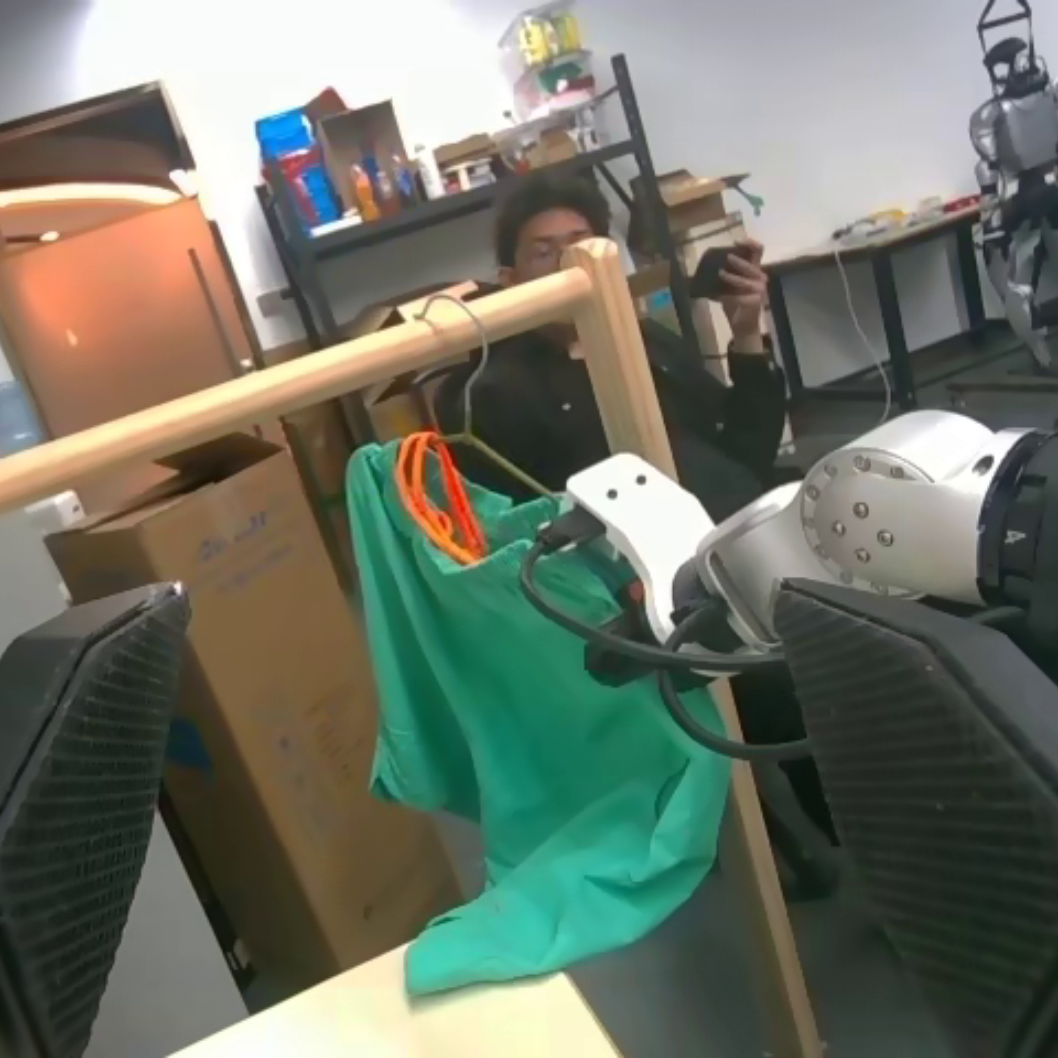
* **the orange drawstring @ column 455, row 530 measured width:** 41 millimeters
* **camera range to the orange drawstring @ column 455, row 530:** 548 millimeters
